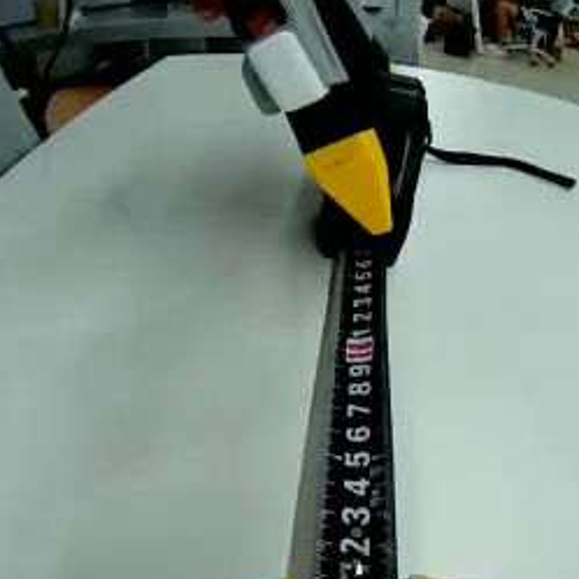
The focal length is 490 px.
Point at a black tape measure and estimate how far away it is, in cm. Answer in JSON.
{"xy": [356, 575], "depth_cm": 12.0}
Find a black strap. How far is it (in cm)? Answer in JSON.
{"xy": [442, 156], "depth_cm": 33.5}
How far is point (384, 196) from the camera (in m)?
0.194
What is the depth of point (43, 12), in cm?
88.8
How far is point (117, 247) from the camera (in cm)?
23.5
